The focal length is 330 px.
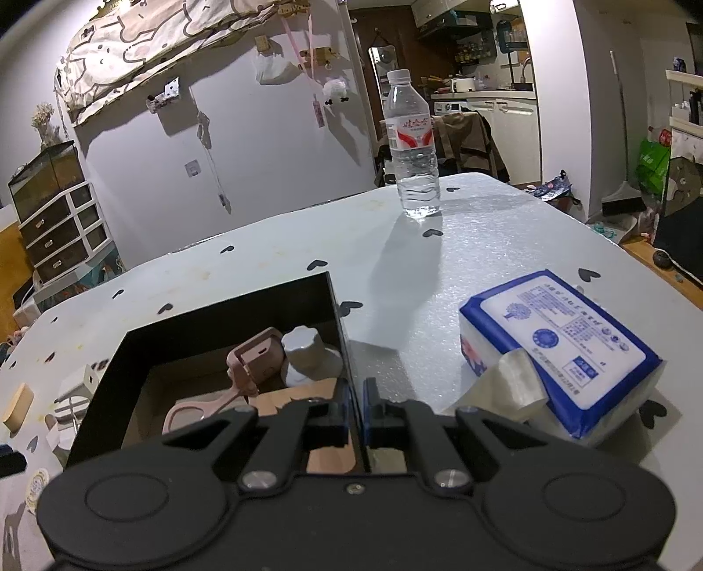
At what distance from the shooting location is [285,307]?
254 mm

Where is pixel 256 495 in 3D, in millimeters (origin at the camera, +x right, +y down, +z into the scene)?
(-18, 34, 50)

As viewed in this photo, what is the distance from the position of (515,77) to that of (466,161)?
177.4 cm

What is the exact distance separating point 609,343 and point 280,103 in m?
1.159

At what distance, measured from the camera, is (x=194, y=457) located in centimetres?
5.7

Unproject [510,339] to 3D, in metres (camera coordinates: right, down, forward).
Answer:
(0.085, 0.019, 0.169)

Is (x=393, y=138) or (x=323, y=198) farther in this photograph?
(x=323, y=198)

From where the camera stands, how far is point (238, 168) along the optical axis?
1.058 m

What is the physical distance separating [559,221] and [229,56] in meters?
1.119

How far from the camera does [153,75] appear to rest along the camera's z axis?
2.473 feet

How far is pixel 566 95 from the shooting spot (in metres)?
1.107

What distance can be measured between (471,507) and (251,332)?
9.48 inches

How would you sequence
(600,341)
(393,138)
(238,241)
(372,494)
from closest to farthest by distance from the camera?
(372,494), (600,341), (393,138), (238,241)

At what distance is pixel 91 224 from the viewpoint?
93.4cm

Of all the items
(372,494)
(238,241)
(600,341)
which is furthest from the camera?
(238,241)

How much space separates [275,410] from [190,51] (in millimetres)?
1190

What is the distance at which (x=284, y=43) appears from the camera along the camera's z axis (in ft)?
2.712

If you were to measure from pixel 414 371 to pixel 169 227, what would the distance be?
48.39 inches

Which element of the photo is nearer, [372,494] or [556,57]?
[372,494]

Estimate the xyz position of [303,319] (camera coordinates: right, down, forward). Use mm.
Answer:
(-44, 12, 261)

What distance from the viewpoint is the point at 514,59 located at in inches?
71.73

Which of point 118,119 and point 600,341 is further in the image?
point 118,119

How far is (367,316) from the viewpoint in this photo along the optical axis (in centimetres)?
30.3
